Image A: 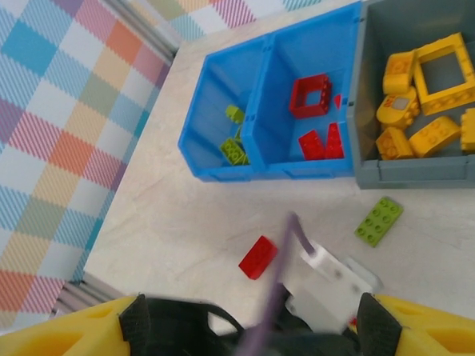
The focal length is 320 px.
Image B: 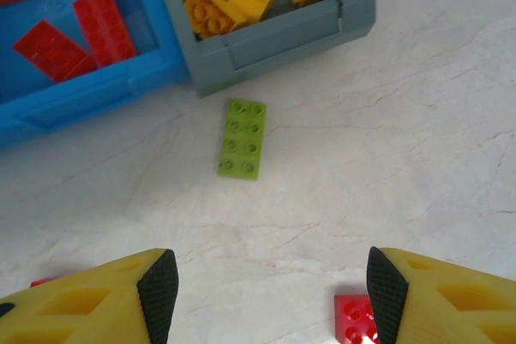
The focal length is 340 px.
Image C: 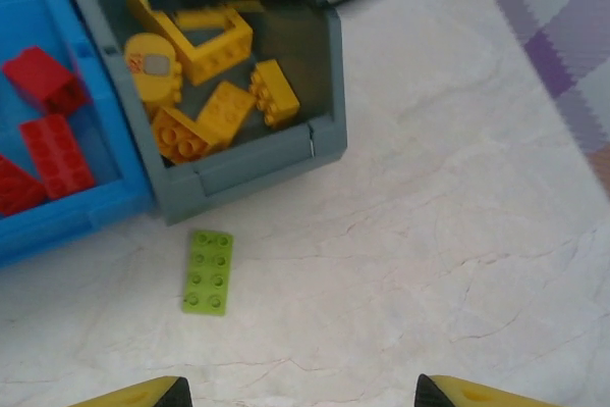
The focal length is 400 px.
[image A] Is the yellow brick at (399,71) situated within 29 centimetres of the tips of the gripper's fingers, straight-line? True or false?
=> False.
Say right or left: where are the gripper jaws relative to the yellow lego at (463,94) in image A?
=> left
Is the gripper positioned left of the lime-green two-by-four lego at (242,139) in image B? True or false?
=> False.
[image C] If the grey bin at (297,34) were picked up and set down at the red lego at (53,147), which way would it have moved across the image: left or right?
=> left
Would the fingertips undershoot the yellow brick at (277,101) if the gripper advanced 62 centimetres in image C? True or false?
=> False.
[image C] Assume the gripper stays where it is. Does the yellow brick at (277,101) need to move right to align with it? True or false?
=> True.
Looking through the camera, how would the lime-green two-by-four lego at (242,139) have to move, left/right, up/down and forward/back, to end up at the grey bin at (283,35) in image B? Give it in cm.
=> 3.2 right / 7.6 up / 2.4 back
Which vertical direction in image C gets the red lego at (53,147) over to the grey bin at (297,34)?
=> up
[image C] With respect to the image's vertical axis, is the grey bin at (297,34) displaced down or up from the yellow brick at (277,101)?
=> up
